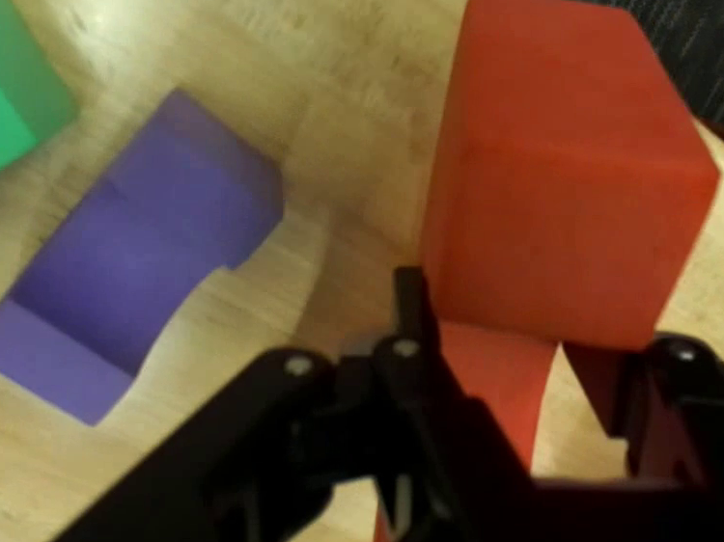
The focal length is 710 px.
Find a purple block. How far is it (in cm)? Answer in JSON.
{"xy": [133, 247], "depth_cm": 16.8}
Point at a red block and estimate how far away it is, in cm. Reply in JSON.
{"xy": [569, 200], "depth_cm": 11.0}
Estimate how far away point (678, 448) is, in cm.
10.4
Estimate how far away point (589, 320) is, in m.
0.125
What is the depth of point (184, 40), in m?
0.185
